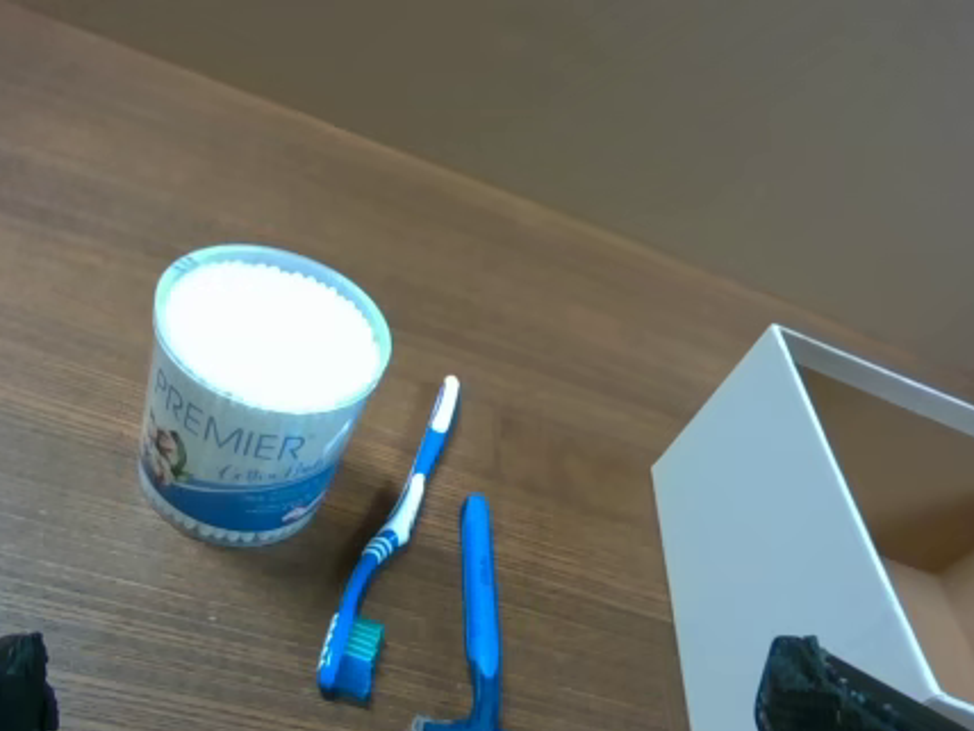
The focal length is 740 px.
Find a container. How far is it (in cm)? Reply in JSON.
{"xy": [237, 456], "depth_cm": 23.8}
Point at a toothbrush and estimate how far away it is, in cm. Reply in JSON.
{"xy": [353, 634], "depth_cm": 25.4}
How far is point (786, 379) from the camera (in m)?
0.315
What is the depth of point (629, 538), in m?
0.351
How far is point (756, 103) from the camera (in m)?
0.538
